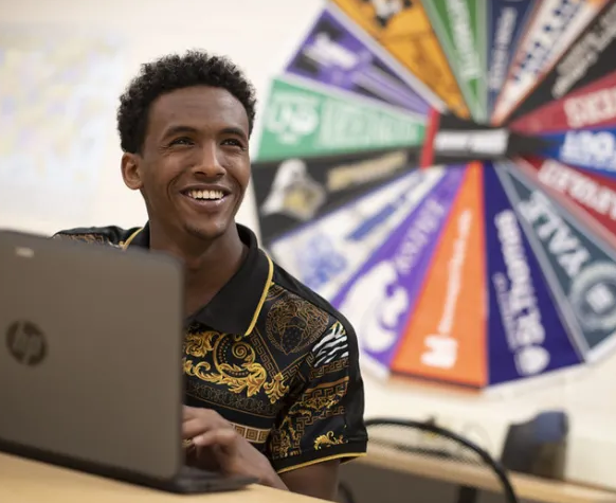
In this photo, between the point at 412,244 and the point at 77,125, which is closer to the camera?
the point at 412,244

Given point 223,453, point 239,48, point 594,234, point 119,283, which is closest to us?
point 119,283

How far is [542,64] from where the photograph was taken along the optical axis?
126 inches

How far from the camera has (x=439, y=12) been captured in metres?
3.38

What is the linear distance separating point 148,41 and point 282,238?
96 centimetres

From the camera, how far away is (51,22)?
14.0ft

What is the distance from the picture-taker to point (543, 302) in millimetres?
3140

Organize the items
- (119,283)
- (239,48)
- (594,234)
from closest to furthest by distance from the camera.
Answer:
1. (119,283)
2. (594,234)
3. (239,48)

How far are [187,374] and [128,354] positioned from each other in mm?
467

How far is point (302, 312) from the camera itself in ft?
5.49

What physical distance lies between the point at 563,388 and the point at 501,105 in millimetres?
852

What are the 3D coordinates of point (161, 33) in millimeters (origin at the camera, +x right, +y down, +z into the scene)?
(-535, -796, 3994)

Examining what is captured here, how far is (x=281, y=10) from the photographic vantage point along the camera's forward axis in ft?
12.2

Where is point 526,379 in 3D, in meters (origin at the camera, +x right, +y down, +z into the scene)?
(0.63, 0.37, 3.16)

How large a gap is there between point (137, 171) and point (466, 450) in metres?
1.36

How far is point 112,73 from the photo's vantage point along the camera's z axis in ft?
13.3

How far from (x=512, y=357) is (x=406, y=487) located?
49 cm

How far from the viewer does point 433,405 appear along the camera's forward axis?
3.33m

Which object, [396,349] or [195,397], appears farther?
[396,349]

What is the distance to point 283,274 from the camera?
5.77ft

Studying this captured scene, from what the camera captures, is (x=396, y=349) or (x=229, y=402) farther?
(x=396, y=349)

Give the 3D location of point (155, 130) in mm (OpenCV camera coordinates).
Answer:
(-248, -196, 1773)

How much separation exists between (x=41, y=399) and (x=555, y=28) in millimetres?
2348
